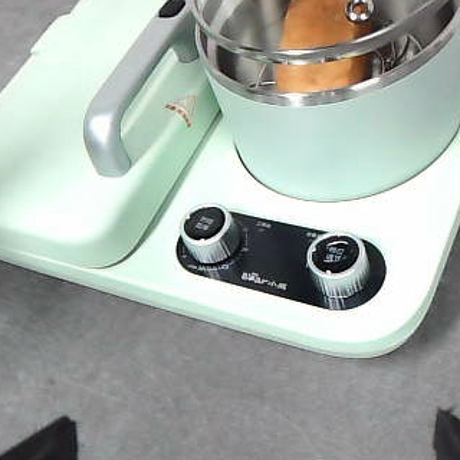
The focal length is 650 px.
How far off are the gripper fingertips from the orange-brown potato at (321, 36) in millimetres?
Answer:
291 mm
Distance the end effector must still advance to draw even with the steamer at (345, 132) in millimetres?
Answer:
256 mm
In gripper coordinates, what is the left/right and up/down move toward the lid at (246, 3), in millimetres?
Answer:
left 5 mm; up 87 mm
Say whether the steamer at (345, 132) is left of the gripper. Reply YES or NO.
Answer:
NO
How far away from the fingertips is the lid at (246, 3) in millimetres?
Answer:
336 mm
